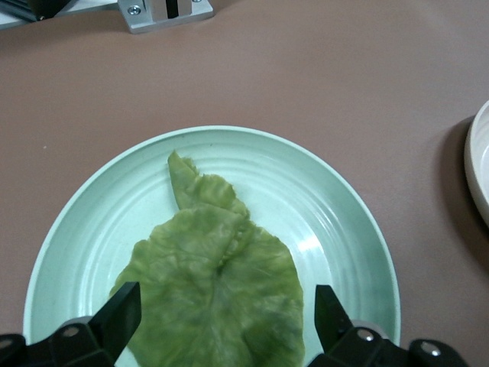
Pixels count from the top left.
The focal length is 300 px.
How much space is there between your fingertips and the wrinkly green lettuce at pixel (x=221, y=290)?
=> 0.7 centimetres
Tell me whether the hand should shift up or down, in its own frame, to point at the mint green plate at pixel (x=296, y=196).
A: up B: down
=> A
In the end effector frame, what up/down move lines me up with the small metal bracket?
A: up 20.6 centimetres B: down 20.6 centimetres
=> A
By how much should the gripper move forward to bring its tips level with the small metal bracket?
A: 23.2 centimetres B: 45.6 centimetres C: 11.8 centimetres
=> C
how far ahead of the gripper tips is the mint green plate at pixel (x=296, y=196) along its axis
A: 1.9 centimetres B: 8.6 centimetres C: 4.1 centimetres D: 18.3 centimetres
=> C
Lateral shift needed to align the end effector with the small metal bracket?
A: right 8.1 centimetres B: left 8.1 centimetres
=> B
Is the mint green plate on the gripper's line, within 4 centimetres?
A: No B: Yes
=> A
